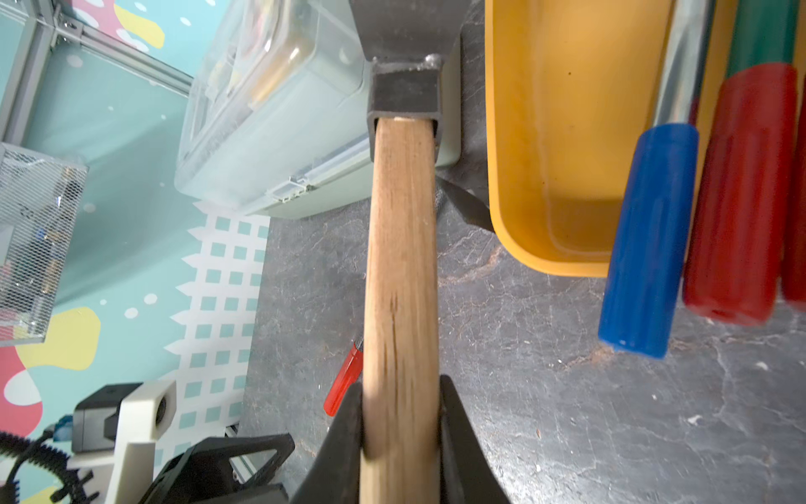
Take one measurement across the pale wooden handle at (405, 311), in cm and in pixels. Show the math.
True size: about 2.1 cm
Opposite edges: (365, 311), (436, 311)
Apparent size = 436 - 365 = 71 px
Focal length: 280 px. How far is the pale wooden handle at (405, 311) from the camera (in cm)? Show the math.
Distance = focal length * true size / apparent size = 280 * 2.1 / 71 = 8.3 cm
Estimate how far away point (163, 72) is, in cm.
60.2
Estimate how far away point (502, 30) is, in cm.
25.2
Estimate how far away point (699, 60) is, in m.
0.152
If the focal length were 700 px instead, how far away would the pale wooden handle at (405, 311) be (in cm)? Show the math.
Distance = focal length * true size / apparent size = 700 * 2.1 / 71 = 20.7 cm
